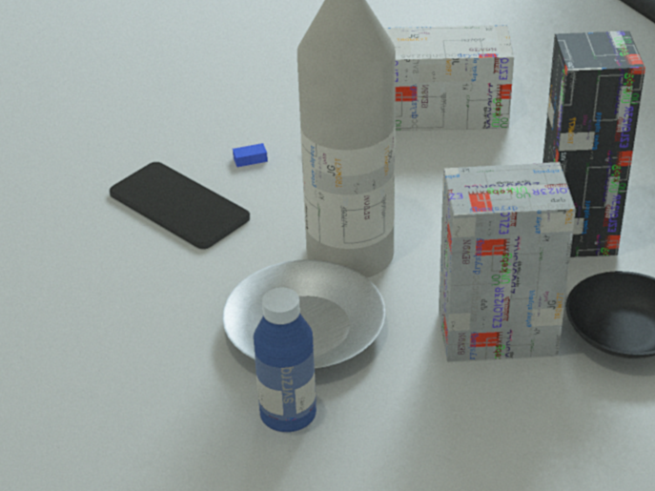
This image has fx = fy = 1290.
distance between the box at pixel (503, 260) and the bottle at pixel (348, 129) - 18.3 cm
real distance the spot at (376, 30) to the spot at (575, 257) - 32.5 cm
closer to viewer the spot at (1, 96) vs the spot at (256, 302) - the spot at (256, 302)
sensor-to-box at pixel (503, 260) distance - 109.5 cm
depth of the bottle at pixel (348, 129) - 114.7 cm
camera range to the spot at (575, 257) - 127.7 cm
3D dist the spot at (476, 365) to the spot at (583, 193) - 20.2 cm
